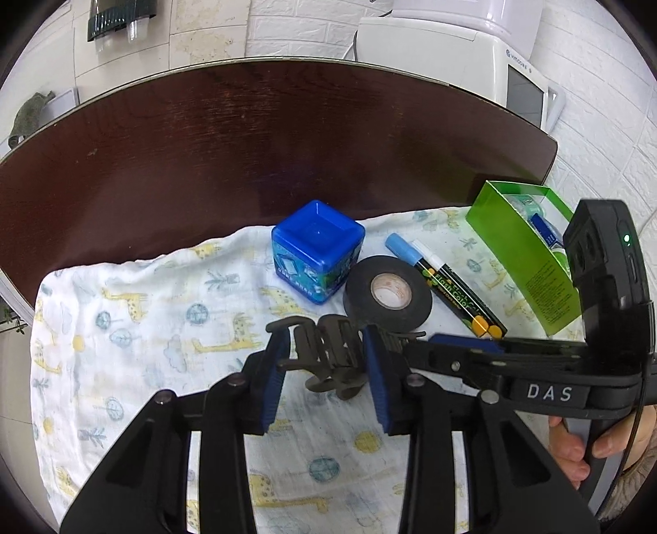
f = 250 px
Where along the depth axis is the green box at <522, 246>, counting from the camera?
The green box at <522, 246> is at a depth of 9.3 inches.
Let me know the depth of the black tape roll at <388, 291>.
The range from the camera to the black tape roll at <388, 291> is 7.9 inches.
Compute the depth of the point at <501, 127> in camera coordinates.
The camera is separated from the point at <501, 127> by 8.3 inches.
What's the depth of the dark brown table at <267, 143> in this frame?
In this image, the depth of the dark brown table at <267, 143> is roughly 6.3 inches.
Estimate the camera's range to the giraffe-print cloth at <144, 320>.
The giraffe-print cloth at <144, 320> lies at roughly 6.6 inches from the camera.
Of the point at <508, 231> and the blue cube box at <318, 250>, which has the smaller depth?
Of the point at <508, 231> and the blue cube box at <318, 250>, the lower depth value goes to the blue cube box at <318, 250>.
